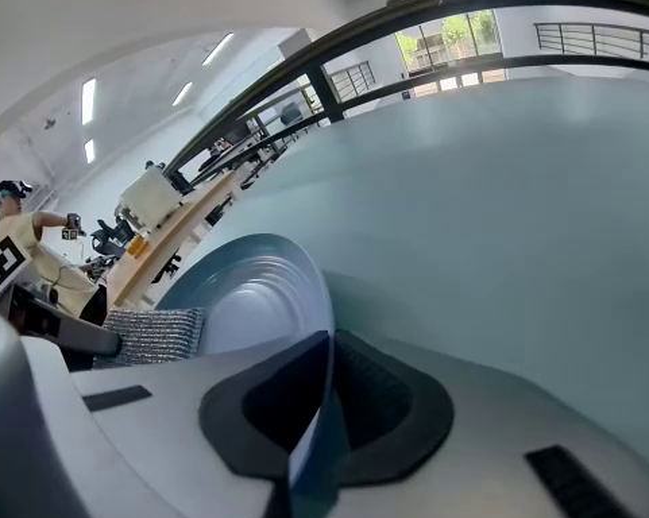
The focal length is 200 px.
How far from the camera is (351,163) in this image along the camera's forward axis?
0.985ft

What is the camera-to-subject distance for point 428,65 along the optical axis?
12.431 ft

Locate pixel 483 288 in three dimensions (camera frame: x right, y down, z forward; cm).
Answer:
(9.8, 2.1, 10.7)

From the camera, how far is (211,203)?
0.840 meters

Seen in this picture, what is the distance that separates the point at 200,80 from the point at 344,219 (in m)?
6.852

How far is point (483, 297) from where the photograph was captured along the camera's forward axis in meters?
0.103

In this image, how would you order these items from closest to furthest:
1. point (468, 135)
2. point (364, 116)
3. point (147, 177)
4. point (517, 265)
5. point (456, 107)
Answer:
point (517, 265)
point (468, 135)
point (456, 107)
point (364, 116)
point (147, 177)

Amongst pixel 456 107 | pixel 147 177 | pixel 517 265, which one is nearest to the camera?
pixel 517 265

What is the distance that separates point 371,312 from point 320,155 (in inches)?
14.27

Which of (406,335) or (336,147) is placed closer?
(406,335)

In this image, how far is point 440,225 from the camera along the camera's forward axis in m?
0.151

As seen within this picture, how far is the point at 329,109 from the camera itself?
618mm

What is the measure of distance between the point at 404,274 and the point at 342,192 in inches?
6.06

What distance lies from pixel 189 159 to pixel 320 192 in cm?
142.3

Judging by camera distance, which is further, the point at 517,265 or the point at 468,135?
the point at 468,135

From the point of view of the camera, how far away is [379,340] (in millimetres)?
121

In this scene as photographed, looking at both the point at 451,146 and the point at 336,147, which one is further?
the point at 336,147

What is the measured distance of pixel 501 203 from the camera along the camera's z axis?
13.2 cm

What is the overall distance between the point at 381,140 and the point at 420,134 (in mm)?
71

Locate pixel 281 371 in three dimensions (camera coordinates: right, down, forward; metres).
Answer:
(-0.017, 0.045, 0.077)

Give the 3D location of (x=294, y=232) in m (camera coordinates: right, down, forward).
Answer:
(-0.036, -0.032, 0.244)

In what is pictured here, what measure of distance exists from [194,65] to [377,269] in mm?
6423

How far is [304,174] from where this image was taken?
36.0cm
